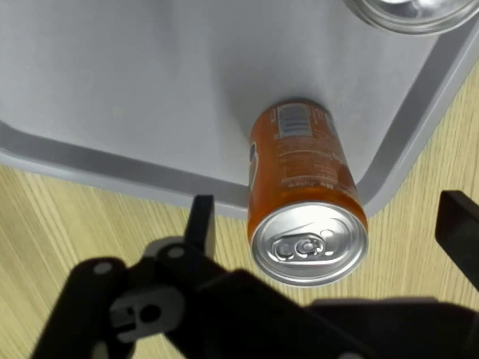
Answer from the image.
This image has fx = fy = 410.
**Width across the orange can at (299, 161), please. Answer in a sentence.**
The orange can at (299, 161) is roughly 5.3 centimeters across.

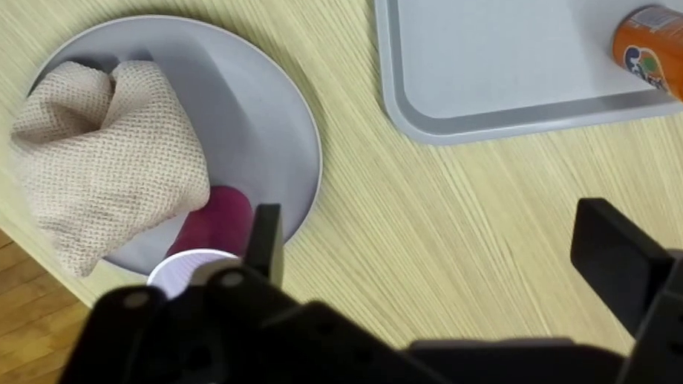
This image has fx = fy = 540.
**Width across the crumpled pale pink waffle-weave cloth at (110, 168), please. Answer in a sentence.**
The crumpled pale pink waffle-weave cloth at (110, 168) is roughly 13.5 centimeters across.

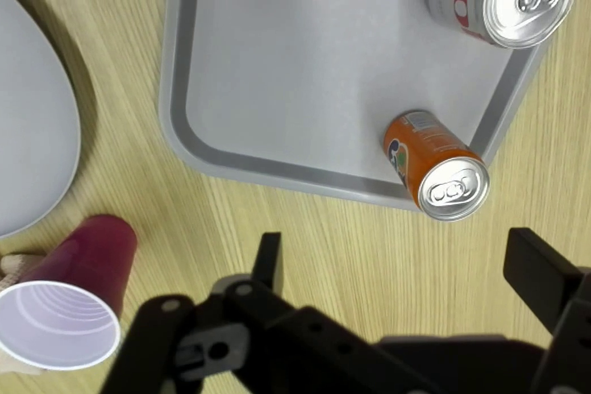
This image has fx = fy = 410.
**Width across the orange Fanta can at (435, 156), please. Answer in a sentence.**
The orange Fanta can at (435, 156) is roughly 5.4 centimeters across.

